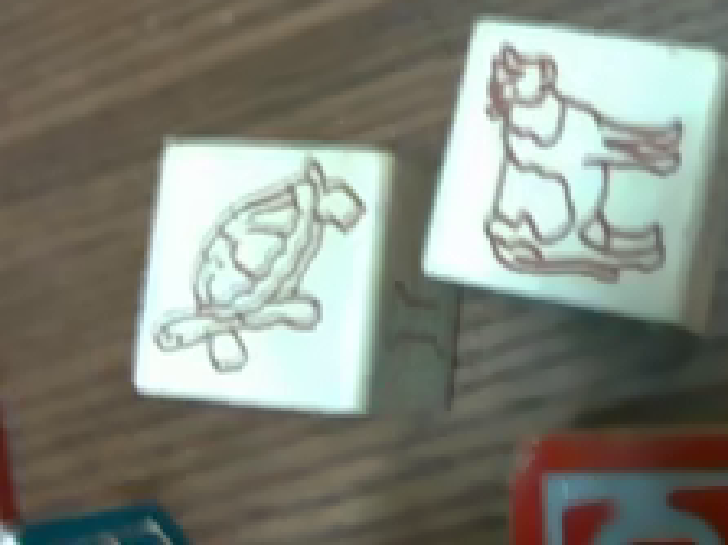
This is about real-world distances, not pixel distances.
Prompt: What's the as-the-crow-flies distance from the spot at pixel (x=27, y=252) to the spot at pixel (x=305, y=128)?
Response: ~4.9 centimeters

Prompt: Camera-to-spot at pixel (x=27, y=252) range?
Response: ~17.8 centimeters

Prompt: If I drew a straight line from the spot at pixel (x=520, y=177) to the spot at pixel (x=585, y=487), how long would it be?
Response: ~3.4 centimeters

